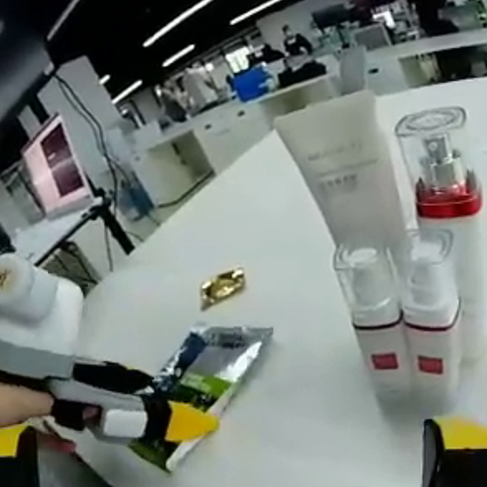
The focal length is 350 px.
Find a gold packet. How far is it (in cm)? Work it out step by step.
Position in the image: (224, 285)
Opposite edges: (201, 297), (244, 275)
Size in the image = √((244 − 201)² + (297 − 275)²) = 48 px
True size ≈ 6.3 cm
Depth = focal length × true size / size in the image = 350 × 6.3 / 48 = 45.9 cm
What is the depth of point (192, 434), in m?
0.256
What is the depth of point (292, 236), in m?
0.479
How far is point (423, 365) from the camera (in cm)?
16.9
